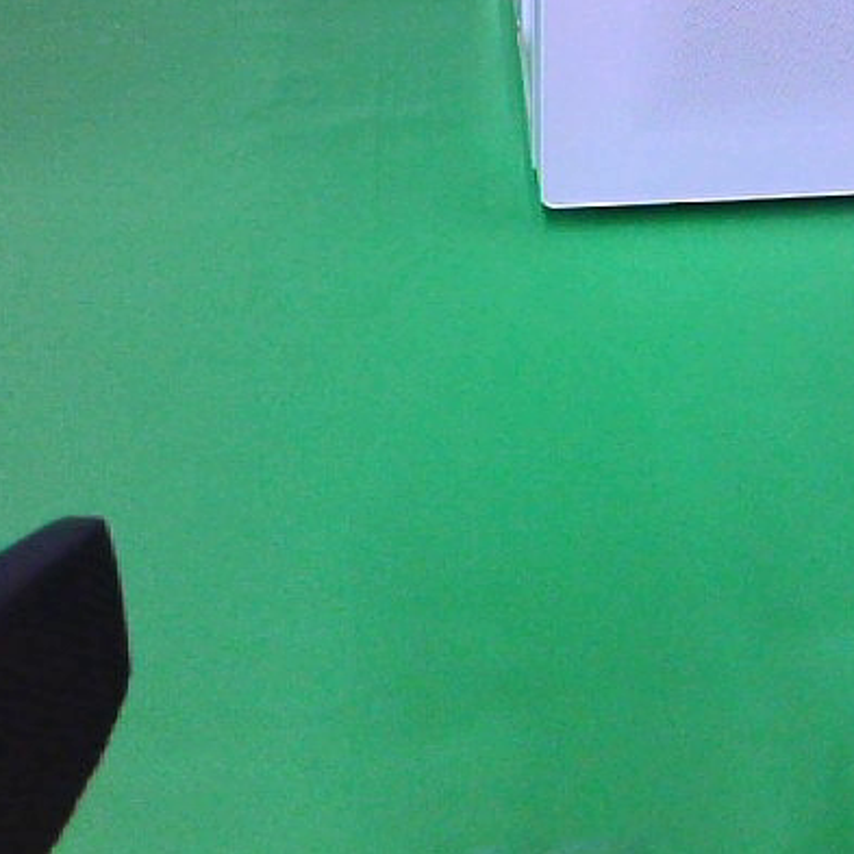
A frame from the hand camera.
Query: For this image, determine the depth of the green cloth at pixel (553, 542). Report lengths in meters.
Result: 0.43 meters.
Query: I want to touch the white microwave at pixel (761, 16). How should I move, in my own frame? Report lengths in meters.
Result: Right: 0.09 meters, up: 0.03 meters, forward: 0.39 meters.
